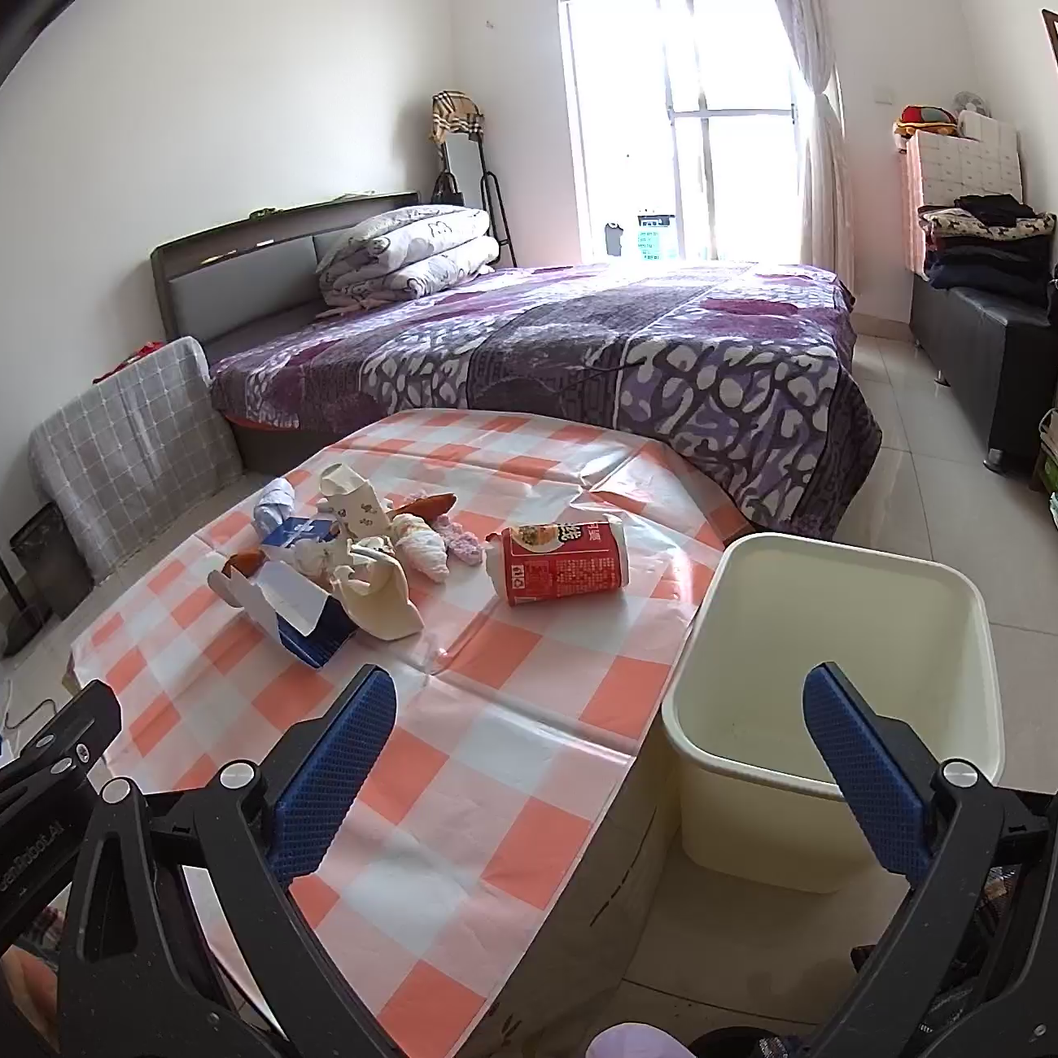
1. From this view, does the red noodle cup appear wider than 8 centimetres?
No.
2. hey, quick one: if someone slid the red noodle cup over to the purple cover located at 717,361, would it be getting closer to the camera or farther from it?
Farther.
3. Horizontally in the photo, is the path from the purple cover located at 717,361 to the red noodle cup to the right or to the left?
Left.
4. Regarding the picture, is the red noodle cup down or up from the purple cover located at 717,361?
Down.
